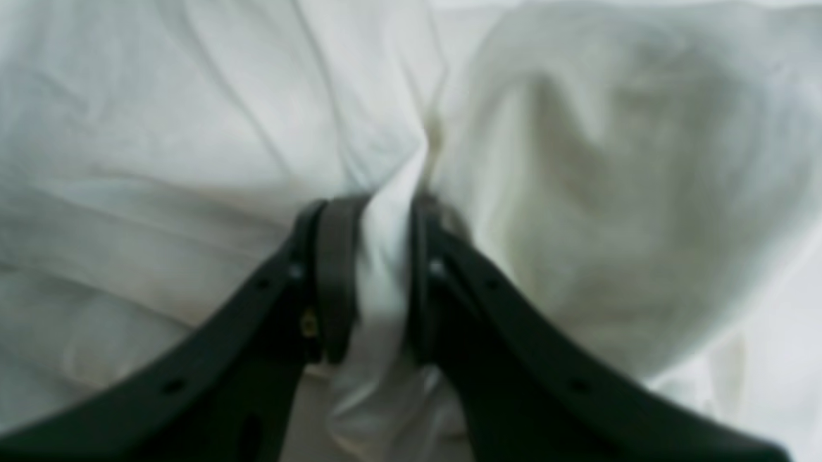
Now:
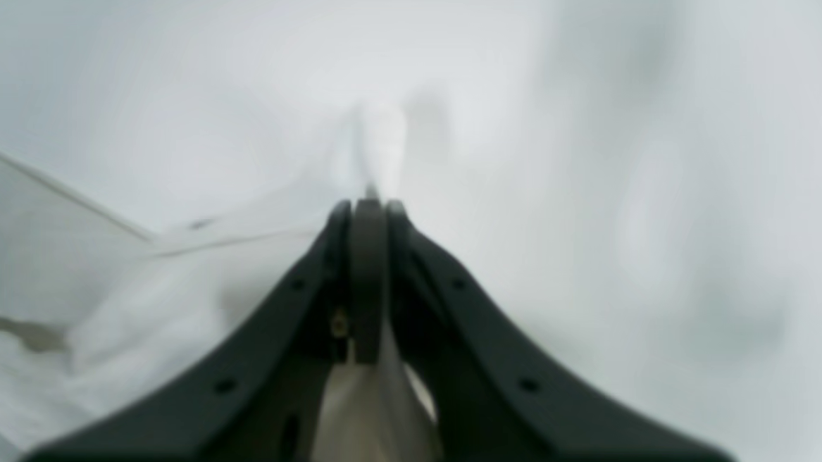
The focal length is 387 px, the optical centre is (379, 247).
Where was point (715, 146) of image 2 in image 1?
out of view
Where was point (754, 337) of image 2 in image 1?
out of view
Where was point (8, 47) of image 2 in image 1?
out of view
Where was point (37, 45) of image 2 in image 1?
out of view
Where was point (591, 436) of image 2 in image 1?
on the gripper
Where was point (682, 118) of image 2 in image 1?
out of view
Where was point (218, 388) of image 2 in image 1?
on the gripper
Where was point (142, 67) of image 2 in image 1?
out of view
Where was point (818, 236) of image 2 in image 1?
out of view
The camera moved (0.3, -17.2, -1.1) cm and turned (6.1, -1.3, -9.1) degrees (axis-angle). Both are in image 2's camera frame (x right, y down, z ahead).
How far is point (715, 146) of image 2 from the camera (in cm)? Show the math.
Match in image 1: out of view, so can't triangulate
Depth by eye ≈ 15.6 cm
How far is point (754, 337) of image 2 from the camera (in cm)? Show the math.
Match in image 1: out of view, so can't triangulate
Depth by eye ≈ 14.2 cm
